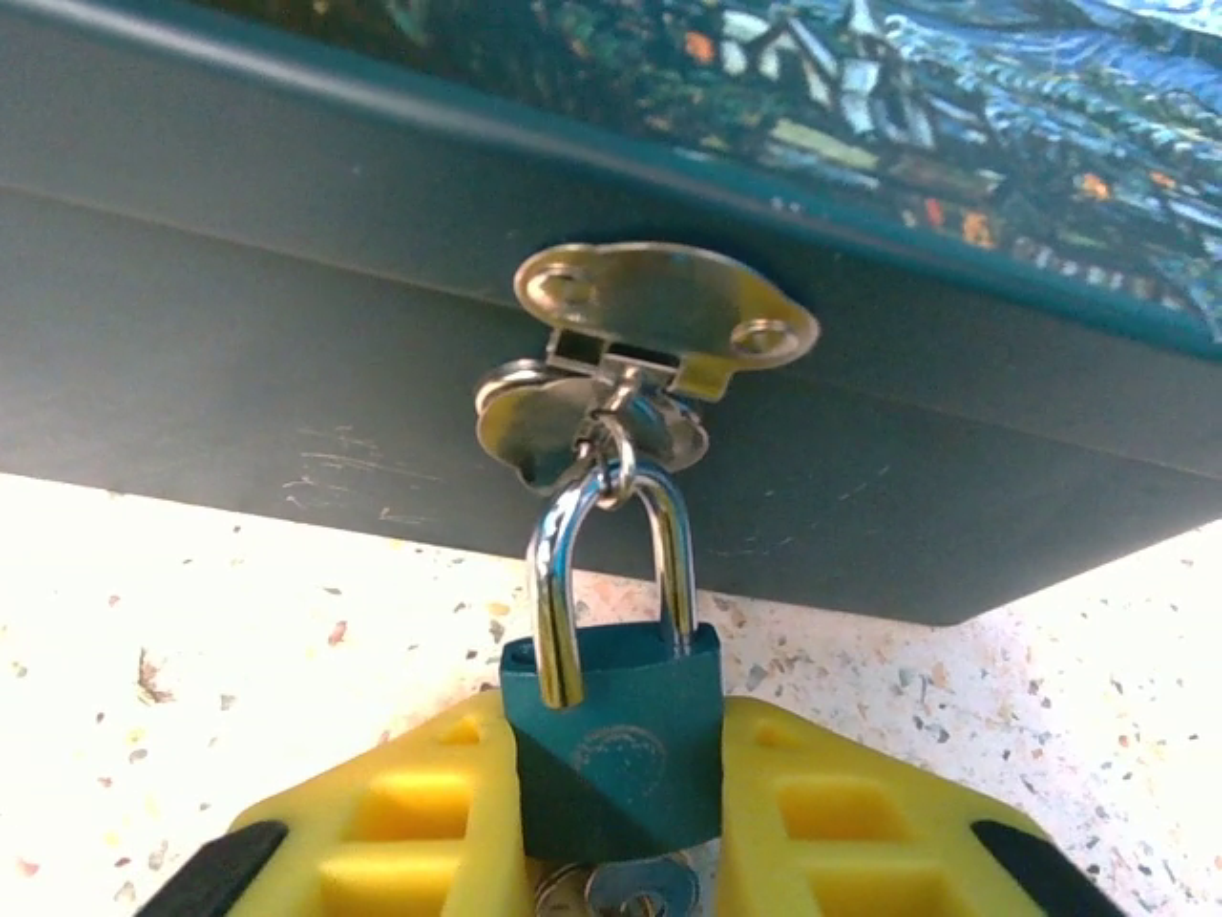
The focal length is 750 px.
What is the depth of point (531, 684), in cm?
7.8
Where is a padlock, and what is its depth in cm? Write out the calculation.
Pixel: (613, 705)
Edges: (502, 670), (719, 654)
Span in pixels = sqrt((719 - 502)^2 + (670 - 654)^2) = 218 px
Real span ≈ 2.3 cm
Distance = focal length * real span / span in pixels = 750 * 2.3 / 218 = 7.9 cm
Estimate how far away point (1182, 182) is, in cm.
6.6
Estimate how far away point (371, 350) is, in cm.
6.8
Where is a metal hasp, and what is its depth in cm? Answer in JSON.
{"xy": [655, 323], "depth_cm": 5.7}
